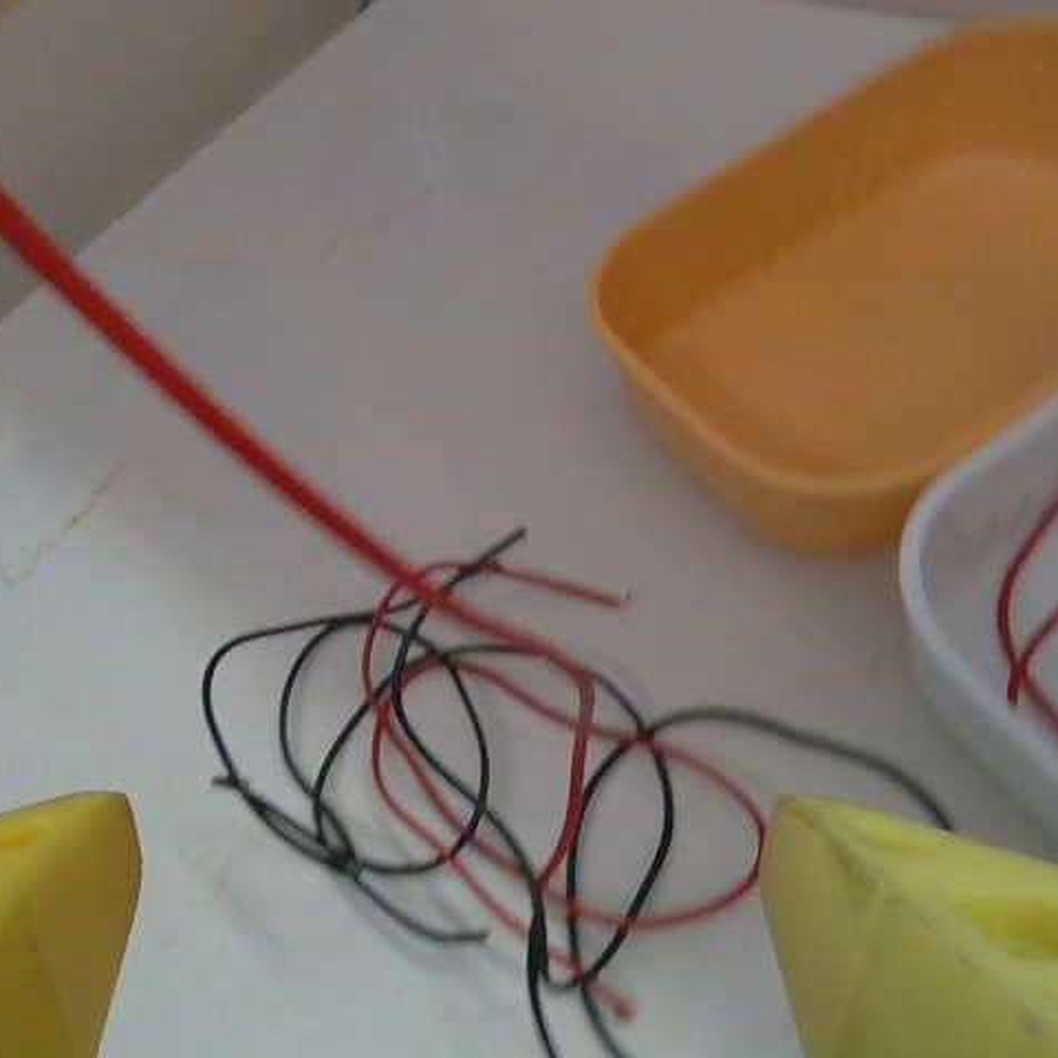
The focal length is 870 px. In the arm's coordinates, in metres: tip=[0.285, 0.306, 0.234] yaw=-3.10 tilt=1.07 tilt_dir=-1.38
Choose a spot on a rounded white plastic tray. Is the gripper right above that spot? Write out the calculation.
Rounded white plastic tray: at (975, 516)
Going straight down, the gripper lands at: (632, 1010)
Offset right in the image ≈ 0.132 m
Offset up in the image ≈ 0.138 m
Image right, in the arm's axes = (cos(yaw), sin(yaw)) = (cos(-3.10), sin(-3.10)) = (-0.999, -0.042)
Image up, in the arm's axes = (-sin(yaw), cos(yaw)) = (0.042, -0.999)
Move = offset right * image right + offset up * image up = 0.132 * (-0.999, -0.042) + 0.138 * (0.042, -0.999) = (-0.126, -0.143) m
Goal = tip + move = (0.285, 0.306) + (-0.126, -0.143) = (0.159, 0.163) m
Distance to move = sqrt((-0.126)^2 + (-0.143)^2) = 0.191 m
Lined up (within 0.02 m)? 0.191 >= 0.02, so no
